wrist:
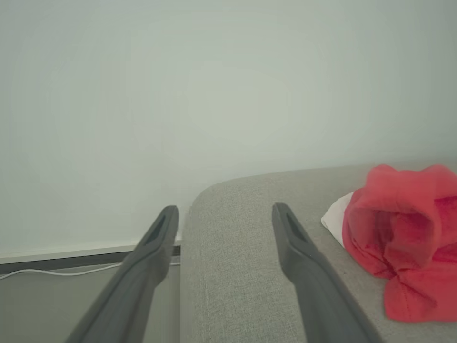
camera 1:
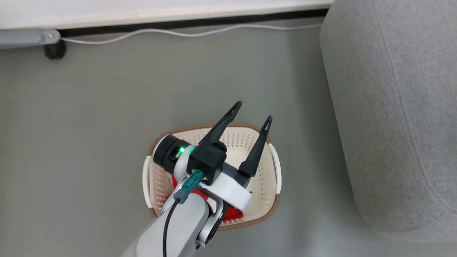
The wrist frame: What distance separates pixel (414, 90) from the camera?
Approx. 0.578 m.
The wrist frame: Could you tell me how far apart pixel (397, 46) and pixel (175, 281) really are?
Approx. 0.779 m.
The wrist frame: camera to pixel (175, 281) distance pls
Approx. 0.628 m.
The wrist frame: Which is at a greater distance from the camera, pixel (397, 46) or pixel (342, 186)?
Pixel (397, 46).
